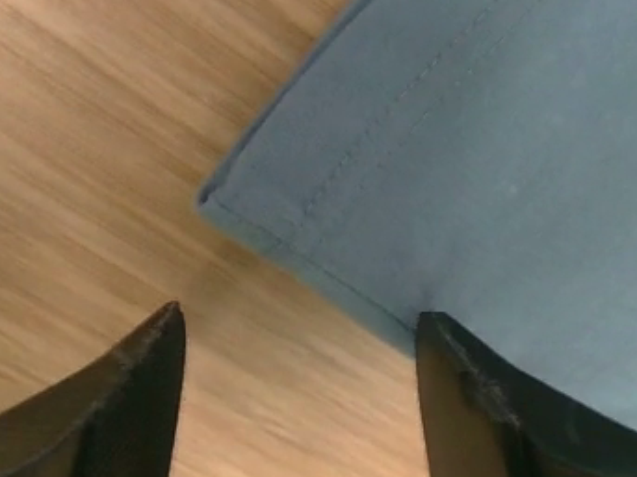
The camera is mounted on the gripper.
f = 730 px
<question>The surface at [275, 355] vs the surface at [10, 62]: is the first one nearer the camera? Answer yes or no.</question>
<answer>No.</answer>
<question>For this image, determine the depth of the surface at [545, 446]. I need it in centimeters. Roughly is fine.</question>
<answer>8</answer>
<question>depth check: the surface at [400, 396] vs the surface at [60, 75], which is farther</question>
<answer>surface at [400, 396]</answer>
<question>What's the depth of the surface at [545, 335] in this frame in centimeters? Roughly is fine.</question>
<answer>16</answer>
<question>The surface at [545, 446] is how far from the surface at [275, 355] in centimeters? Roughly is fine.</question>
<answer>9</answer>
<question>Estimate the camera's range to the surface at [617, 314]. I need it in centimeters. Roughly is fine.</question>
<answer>16</answer>
